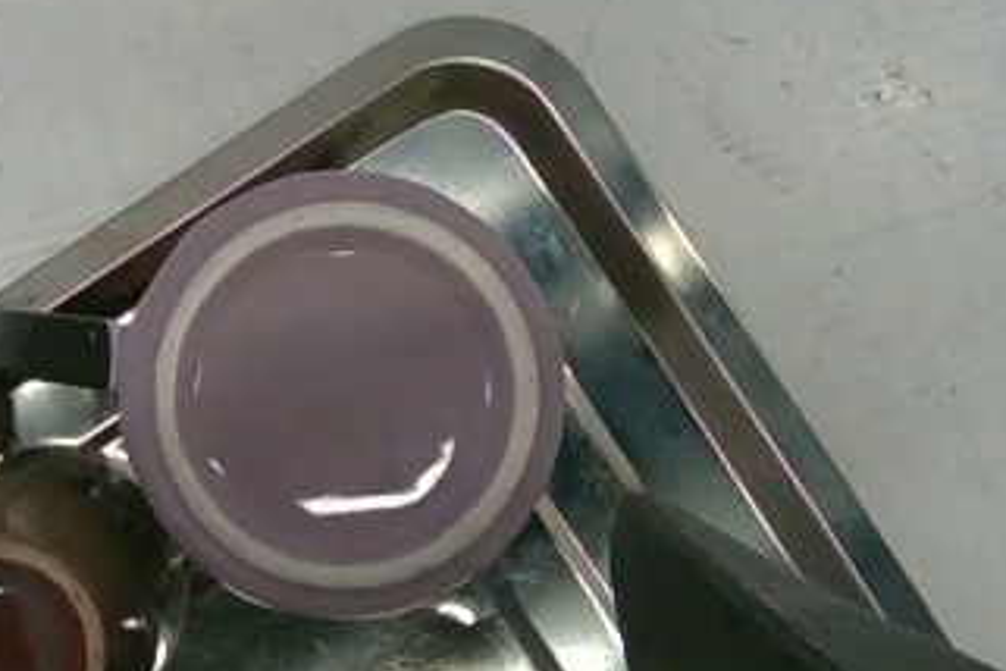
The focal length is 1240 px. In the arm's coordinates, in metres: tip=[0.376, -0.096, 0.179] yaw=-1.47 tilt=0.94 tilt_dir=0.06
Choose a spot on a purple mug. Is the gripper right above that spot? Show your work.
Purple mug: pixel (355, 390)
Going straight down, the gripper lands at: (273, 489)
Gap right in the picture ≈ 0.014 m
Gap up in the picture ≈ 0.019 m
Picture right, in the arm's axes = (cos(yaw), sin(yaw)) = (cos(-1.47), sin(-1.47)) = (0.101, -0.995)
Picture up, in the arm's axes = (-sin(yaw), cos(yaw)) = (0.995, 0.101)
Move = gap right × picture right + gap up × picture up = 0.014 × (0.101, -0.995) + 0.019 × (0.995, 0.101) = (0.020, -0.012) m
New position = tip + move = (0.376, -0.096) + (0.020, -0.012) = (0.396, -0.108) m
Length of the move = √(0.020² + (-0.012)²) = 0.023 m
Lined up (within 0.02 m)? 0.023 ≥ 0.02, so no
